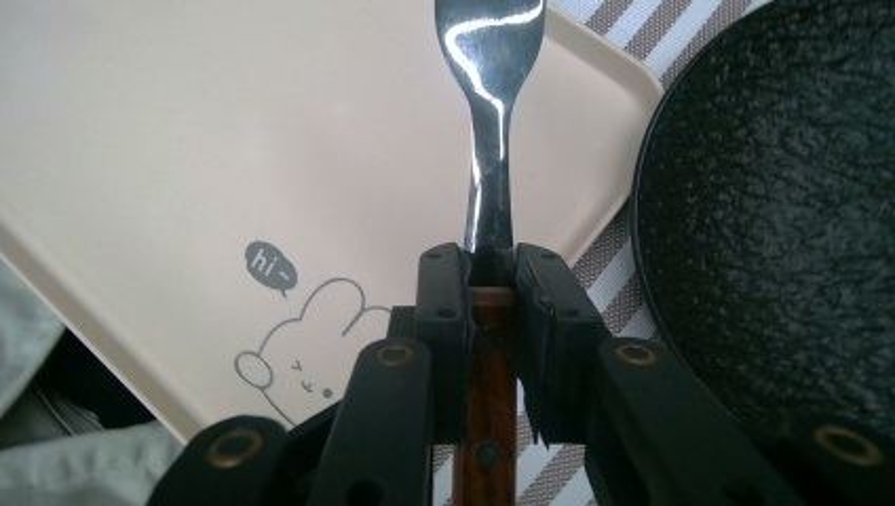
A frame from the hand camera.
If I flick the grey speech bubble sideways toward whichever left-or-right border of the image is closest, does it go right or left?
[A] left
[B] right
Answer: A
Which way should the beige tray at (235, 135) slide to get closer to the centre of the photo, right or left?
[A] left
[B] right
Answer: B
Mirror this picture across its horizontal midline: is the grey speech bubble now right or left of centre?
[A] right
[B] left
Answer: B
